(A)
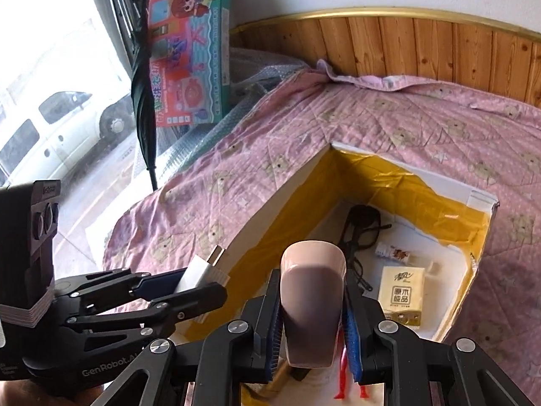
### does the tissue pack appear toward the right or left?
Right.

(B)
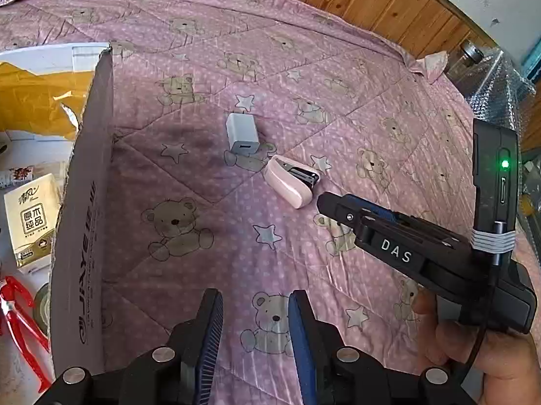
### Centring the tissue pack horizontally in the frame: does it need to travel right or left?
Right.

